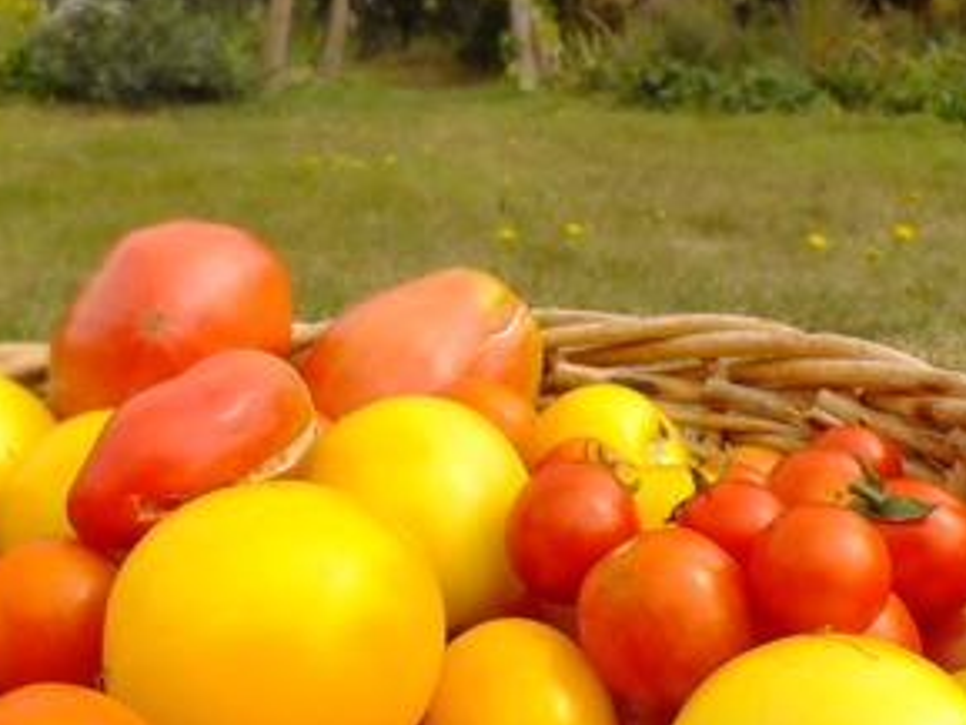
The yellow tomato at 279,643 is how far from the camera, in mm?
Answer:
About 474 mm.
